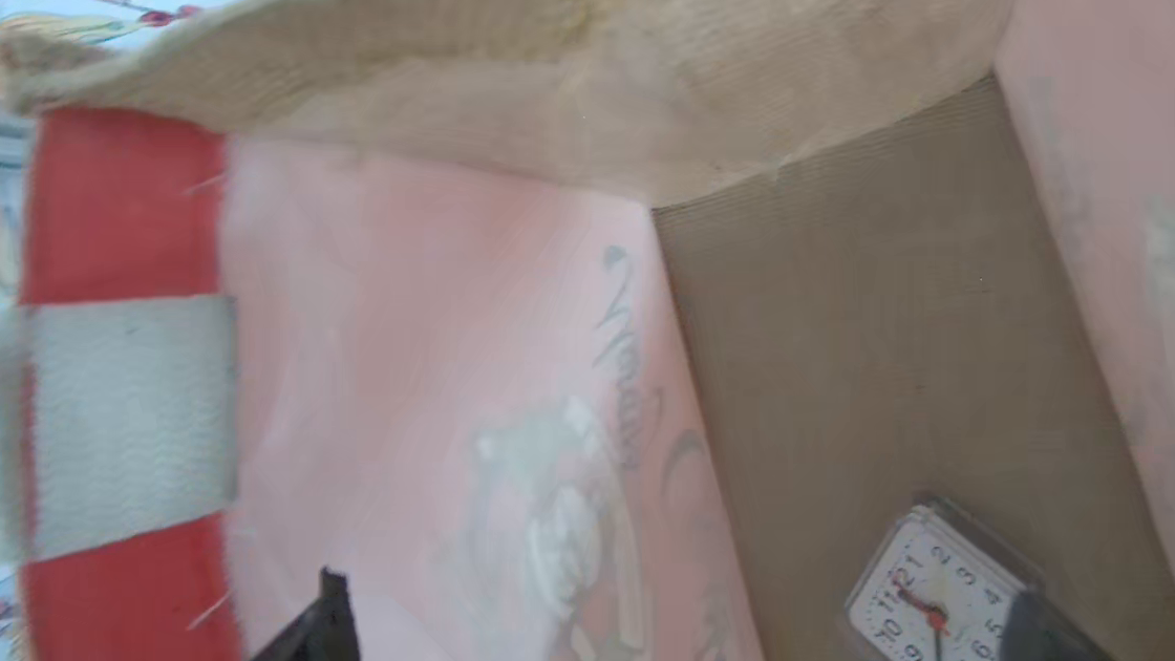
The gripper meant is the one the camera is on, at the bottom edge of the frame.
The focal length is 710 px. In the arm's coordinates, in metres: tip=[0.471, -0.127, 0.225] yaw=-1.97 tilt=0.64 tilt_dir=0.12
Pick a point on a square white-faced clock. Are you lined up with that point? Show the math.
Square white-faced clock: pixel (934, 596)
Spot straight below the gripper: (866, 405)
Error right in the picture ≈ 0.025 m
Error up in the picture ≈ -0.063 m
Picture right, in the arm's axes = (cos(yaw), sin(yaw)) = (cos(-1.97), sin(-1.97)) = (-0.389, -0.921)
Picture up, in the arm's axes = (-sin(yaw), cos(yaw)) = (0.921, -0.389)
Move = error right · picture right + error up · picture up = 0.025 · (-0.389, -0.921) + (-0.063) · (0.921, -0.389) = (-0.068, 0.001) m
New position = tip + move = (0.471, -0.127) + (-0.068, 0.001) = (0.403, -0.126) m
Distance to move = √((-0.068)² + 0.001²) = 0.068 m
Lined up (within 0.02 m)? 0.068 ≥ 0.02, so no
